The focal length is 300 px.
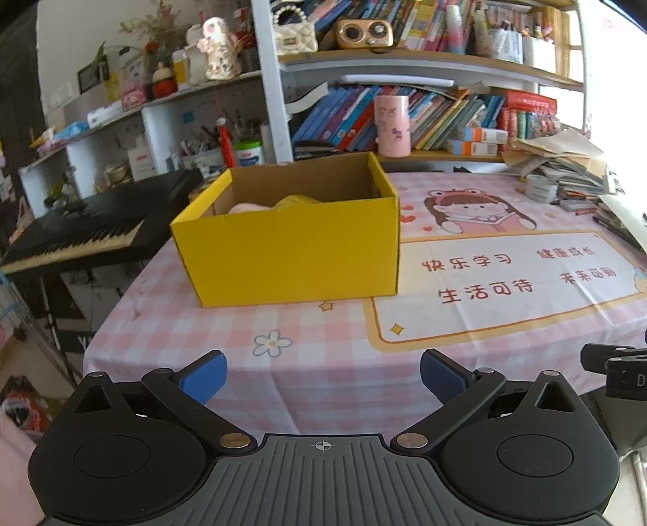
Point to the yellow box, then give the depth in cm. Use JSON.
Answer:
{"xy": [291, 247], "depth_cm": 29.5}

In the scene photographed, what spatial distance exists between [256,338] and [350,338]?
0.095 m

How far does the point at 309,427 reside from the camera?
1.045ft

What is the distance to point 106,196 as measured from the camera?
726 mm

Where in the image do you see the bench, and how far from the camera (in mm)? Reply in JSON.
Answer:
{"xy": [323, 356], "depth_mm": 274}

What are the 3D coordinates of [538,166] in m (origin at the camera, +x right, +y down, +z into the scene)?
(0.531, -0.279, 0.578)

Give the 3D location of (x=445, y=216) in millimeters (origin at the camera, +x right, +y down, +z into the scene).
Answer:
(209, -109, 491)

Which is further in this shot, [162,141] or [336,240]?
[162,141]

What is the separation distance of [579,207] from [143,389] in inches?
30.21

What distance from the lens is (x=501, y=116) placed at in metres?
0.677

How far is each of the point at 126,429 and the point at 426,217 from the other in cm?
51.0

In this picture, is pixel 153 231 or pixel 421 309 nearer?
pixel 421 309

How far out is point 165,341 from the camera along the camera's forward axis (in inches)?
11.96

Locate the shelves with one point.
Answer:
(425, 60)

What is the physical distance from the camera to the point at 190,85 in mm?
622

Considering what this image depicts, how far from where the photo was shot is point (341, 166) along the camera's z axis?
44.2 centimetres

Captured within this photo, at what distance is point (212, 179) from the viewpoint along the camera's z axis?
2.282 feet

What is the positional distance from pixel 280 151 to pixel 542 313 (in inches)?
25.95

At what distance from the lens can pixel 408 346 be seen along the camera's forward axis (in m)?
0.271

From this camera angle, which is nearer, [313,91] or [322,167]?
[322,167]
